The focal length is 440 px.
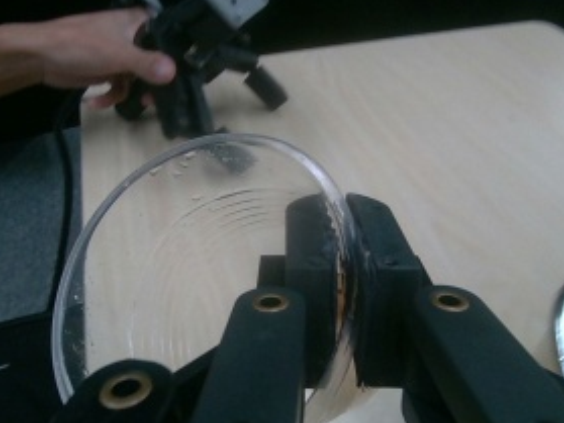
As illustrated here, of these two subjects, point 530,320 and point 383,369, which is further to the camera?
point 530,320

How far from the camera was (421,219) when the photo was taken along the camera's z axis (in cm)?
32.5

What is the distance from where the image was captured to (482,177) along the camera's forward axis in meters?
0.356

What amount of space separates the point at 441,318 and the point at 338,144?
12.86 inches

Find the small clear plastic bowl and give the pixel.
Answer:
[168,262]

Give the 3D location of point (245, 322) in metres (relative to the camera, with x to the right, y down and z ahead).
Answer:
(-0.005, 0.017, 0.066)

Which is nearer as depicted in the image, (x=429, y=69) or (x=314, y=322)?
(x=314, y=322)

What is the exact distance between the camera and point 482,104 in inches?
16.88

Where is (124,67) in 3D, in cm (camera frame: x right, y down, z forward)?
(-11.3, -10.3, 31.5)

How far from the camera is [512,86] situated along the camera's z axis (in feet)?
1.485

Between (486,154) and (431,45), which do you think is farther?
(431,45)

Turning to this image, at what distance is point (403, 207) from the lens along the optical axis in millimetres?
333

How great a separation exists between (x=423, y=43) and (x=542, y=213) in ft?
0.896

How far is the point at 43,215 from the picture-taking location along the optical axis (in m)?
1.095

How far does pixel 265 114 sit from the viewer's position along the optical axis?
1.353 feet

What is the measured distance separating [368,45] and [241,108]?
0.632 feet

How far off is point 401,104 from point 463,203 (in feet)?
0.450

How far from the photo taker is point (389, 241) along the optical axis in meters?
0.085
